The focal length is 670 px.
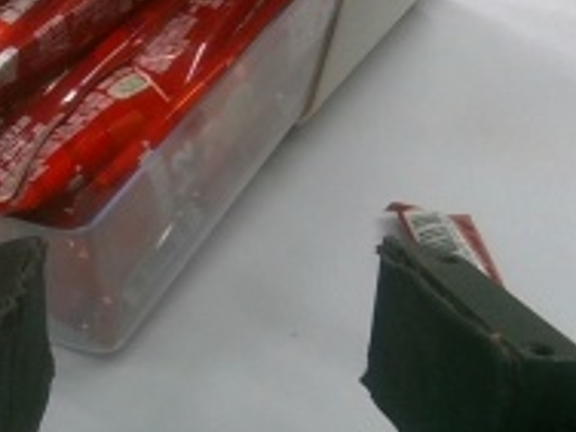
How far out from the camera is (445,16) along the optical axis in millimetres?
321

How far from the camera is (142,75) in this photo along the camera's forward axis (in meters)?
0.157

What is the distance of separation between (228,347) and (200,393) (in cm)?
1.6

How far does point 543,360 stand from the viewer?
0.072 meters

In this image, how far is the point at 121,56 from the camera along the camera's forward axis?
0.161 metres

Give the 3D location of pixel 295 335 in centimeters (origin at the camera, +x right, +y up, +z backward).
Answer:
(0.1, -3.2, -18.3)

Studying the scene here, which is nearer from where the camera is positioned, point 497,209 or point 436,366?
point 436,366

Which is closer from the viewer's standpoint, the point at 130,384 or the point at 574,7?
the point at 130,384

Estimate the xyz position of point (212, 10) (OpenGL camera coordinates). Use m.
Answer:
(-0.019, 0.051, -0.168)

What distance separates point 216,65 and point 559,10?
24.3 centimetres

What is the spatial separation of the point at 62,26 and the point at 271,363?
0.330 feet

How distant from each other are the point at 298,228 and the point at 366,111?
69 mm

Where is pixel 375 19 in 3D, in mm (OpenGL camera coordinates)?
(27, 65, -235)

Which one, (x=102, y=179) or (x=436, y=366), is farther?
(x=102, y=179)

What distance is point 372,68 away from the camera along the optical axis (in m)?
0.280

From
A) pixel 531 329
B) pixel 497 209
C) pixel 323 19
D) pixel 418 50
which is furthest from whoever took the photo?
pixel 418 50

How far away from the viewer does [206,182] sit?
0.162m

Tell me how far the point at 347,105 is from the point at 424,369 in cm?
18.4

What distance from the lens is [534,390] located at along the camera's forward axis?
7.3cm

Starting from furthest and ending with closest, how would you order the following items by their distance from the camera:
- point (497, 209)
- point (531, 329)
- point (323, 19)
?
point (497, 209) → point (323, 19) → point (531, 329)

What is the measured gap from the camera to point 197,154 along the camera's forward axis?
14.8cm

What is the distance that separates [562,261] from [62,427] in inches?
6.26

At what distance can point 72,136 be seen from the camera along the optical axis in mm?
138
